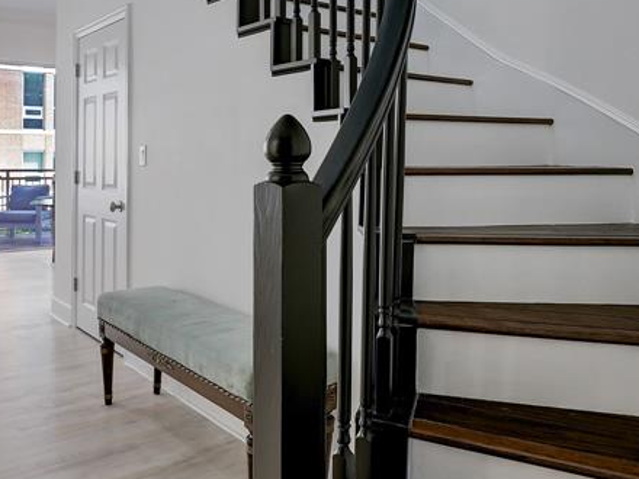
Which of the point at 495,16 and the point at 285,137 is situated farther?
the point at 495,16

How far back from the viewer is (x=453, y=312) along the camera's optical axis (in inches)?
72.4

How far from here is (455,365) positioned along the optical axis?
5.86ft

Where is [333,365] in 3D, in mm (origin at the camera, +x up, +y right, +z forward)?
(-420, 38, 2413)

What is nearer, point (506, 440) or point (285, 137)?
point (285, 137)

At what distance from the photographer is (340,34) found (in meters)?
2.87

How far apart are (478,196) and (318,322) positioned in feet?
4.19

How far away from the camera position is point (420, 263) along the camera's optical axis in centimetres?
199

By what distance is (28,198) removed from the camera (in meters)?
8.64

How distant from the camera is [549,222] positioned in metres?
2.42

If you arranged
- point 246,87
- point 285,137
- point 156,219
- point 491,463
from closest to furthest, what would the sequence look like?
point 285,137, point 491,463, point 246,87, point 156,219

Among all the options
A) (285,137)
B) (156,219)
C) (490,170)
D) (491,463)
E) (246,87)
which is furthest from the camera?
(156,219)

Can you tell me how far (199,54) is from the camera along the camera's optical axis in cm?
313

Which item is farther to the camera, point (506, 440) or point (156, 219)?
point (156, 219)

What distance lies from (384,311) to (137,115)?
8.35 ft

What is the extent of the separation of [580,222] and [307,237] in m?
1.61

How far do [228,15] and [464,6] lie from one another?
3.60ft

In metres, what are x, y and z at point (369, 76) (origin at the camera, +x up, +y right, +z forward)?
(0.33, 0.10, 1.37)

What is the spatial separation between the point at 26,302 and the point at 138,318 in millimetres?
3024

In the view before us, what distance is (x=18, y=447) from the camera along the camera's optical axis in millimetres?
2865

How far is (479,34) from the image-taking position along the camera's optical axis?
3096 millimetres

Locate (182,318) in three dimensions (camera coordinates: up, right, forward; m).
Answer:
(-0.32, -0.58, 2.85)

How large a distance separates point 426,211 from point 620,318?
2.28ft
